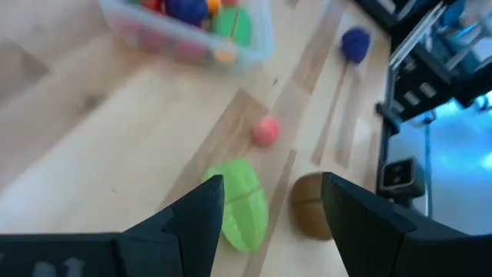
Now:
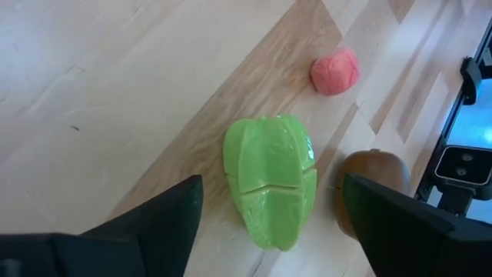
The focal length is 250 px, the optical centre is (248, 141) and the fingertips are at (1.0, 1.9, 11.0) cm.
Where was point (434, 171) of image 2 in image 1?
[381, 185]
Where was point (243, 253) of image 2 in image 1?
[232, 262]
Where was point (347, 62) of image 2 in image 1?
[270, 125]
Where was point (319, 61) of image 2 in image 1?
[254, 128]
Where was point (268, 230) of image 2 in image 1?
[238, 230]
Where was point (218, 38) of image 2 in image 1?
[188, 128]
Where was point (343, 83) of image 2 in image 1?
[271, 138]
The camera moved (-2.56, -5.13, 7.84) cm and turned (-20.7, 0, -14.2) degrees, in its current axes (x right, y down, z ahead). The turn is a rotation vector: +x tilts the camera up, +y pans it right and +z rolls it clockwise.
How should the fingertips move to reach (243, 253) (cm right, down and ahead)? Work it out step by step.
In image 1: (232, 262)
Lens distortion: small
Corrected for the turn = (232, 262) rotated by (20.7, 0, 14.2) degrees = (218, 158)
Shift in y = 158 - 253 = -95 px
Pixels from centre = 158 - 141 = 17 px
Depth = (focal length · move down - pixels from centre · move ahead) / shift = (250 · (-5.13) - 17 · 7.84) / (-95) = (-1282.5 - 133.28) / (-95) = -1415.78 / (-95) = 14.9 cm
Right of the camera = (x - centre x) · depth / focal length = (243 - 248) · 14.9 / 250 = -0.3 cm
Down from the camera = (y - centre y) · depth / focal length = (253 - 141) · 14.9 / 250 = 6.7 cm
From the fingertips = (right, down, depth) - fingertips = (-0.3, 6.7, 14.9) - (1.0, 1.9, 11.0) = (-1.3, 4.8, 3.9) cm
Between the fingers? no
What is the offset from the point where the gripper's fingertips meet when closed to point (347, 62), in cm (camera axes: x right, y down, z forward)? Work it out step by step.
In image 1: (270, 125)
Lens distortion: small
Corrected for the turn = (270, 125) rotated by (20.7, 0, 14.2) degrees = (287, 36)
Shift in x = 287 - 347 = -60 px
Pixels from centre = 287 - 248 = 39 px
Depth = (focal length · move right - pixels from centre · move ahead) / shift = (250 · (-2.56) - 39 · 7.84) / (-60) = (-640 - 305.76) / (-60) = -945.76 / (-60) = 15.8 cm
Right of the camera = (x - centre x) · depth / focal length = (347 - 248) · 15.8 / 250 = 6.3 cm
Down from the camera = (y - centre y) · depth / focal length = (62 - 141) · 15.8 / 250 = -5.0 cm
From the fingertips = (right, down, depth) - fingertips = (6.3, -5.0, 15.8) - (1.0, 1.9, 11.0) = (5.3, -6.9, 4.8) cm
Between the fingers? no
